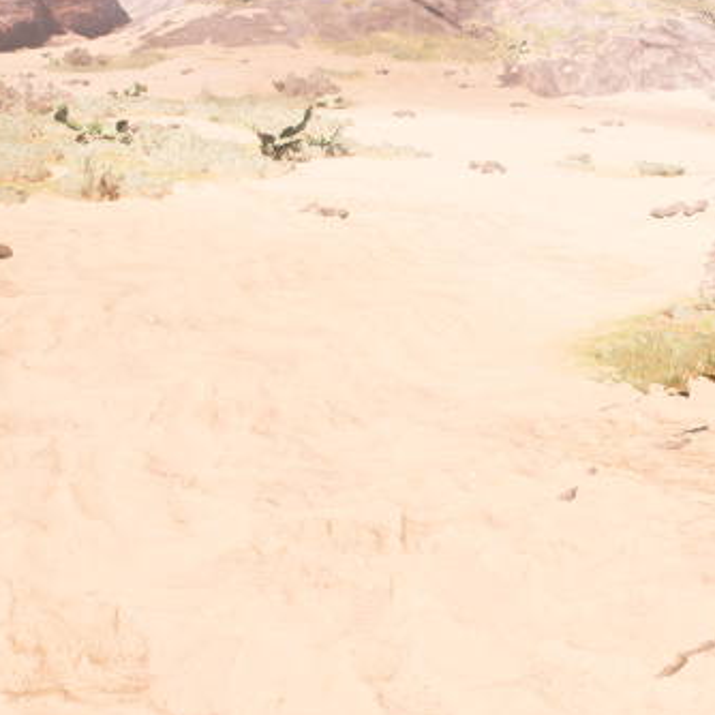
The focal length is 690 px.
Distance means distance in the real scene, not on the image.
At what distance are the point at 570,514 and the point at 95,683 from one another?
4.18 feet

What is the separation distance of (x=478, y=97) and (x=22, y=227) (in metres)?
14.7

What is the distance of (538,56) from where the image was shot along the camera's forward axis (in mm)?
21480

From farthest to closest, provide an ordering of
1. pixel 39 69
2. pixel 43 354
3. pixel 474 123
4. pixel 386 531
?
pixel 39 69 → pixel 474 123 → pixel 43 354 → pixel 386 531

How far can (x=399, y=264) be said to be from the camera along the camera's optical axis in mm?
5079

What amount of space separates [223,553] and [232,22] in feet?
74.1

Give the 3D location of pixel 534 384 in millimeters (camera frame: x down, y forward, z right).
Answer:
(117, 3025, 806)

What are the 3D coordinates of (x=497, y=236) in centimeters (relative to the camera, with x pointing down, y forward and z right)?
(-108, 591, 126)

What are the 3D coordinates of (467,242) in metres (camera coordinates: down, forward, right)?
(-0.98, 5.68, 0.95)

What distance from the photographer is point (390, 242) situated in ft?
18.5

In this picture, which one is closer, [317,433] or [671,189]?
[317,433]

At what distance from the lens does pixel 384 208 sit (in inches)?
263

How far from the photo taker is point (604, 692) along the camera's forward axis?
1.37 m

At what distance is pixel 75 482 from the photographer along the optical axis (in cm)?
263

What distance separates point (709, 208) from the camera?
18.6ft

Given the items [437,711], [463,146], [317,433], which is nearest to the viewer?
[437,711]

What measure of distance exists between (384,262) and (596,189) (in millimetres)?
4319

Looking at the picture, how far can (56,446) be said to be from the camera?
2.86 m

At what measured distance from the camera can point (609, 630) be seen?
151 cm

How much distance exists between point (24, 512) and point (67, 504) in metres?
0.12

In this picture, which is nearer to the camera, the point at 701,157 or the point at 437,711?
the point at 437,711

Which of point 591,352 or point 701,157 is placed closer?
point 591,352

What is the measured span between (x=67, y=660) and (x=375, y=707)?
2.69ft
